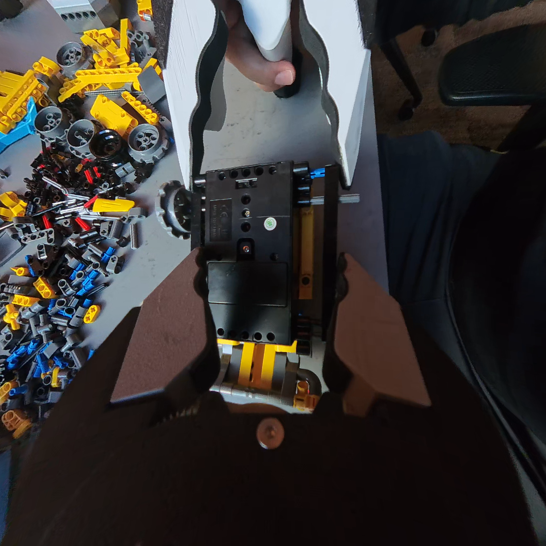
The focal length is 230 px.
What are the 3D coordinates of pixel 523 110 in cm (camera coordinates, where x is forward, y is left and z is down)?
(88.7, -96.9, -63.0)

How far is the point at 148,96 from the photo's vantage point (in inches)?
8.89

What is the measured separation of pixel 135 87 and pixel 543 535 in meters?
0.57

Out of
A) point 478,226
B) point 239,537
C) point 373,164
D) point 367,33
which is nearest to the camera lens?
point 239,537

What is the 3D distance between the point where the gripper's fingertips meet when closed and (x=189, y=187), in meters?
0.07

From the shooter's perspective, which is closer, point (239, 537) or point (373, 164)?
point (239, 537)

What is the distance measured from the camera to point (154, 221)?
0.21m

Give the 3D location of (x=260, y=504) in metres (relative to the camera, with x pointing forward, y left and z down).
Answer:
(0.041, 0.002, 0.041)

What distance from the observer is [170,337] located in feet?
0.25

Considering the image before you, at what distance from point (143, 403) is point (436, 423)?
73 mm

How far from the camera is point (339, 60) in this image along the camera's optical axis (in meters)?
0.12

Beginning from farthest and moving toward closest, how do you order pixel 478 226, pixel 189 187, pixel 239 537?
pixel 478 226 > pixel 189 187 > pixel 239 537

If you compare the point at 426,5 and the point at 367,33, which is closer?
the point at 367,33

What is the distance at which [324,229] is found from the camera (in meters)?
0.13

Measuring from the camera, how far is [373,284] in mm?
101

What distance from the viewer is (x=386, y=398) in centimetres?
6.0

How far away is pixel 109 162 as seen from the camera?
0.21 m

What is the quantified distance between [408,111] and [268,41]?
42.49 inches

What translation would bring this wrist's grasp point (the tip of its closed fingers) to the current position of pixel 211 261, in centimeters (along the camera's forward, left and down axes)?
(-1.0, 3.8, 0.8)

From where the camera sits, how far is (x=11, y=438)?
0.588ft

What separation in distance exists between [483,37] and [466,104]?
7.2 cm

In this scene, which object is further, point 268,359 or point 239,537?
point 268,359

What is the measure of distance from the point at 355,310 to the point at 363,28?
13.4 centimetres

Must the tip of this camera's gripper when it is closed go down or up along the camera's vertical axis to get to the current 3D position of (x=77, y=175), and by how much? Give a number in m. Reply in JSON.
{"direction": "up", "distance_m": 0.080}

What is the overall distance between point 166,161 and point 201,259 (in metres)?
0.16

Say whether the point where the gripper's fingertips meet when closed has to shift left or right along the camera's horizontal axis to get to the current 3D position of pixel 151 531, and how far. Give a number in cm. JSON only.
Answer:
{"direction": "left", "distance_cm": 2.0}

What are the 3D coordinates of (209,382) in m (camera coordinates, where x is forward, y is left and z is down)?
(0.074, 0.021, 0.035)
